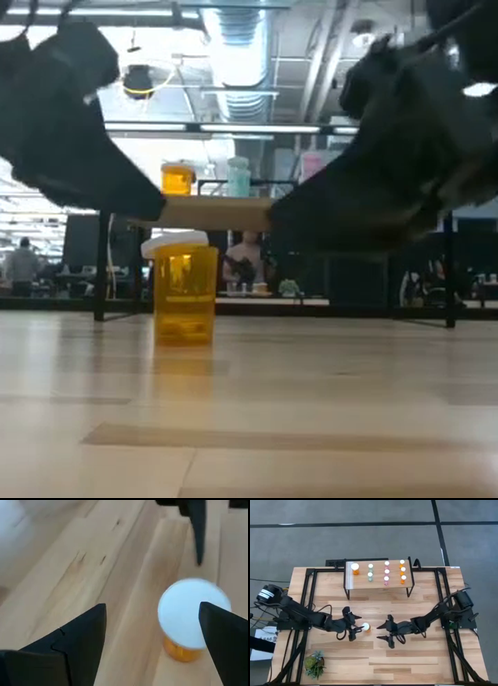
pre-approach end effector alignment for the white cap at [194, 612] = right by 2.8 cm and down by 0.9 cm
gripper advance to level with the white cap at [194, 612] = 1.6 cm
